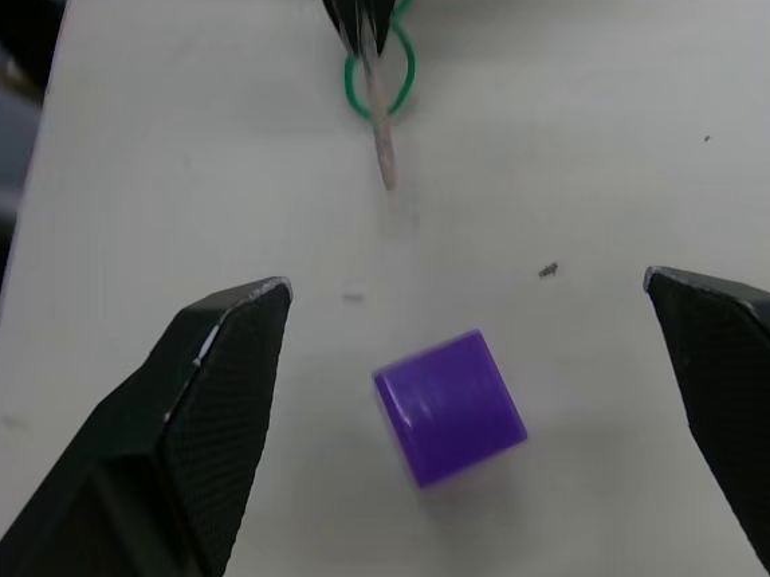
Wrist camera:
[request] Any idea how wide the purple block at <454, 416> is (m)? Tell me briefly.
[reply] From the image, the width of the purple block at <454, 416> is estimated at 0.025m.
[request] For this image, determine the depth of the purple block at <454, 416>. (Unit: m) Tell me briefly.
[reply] Seen from the camera, the purple block at <454, 416> lies at a depth of 0.110m.
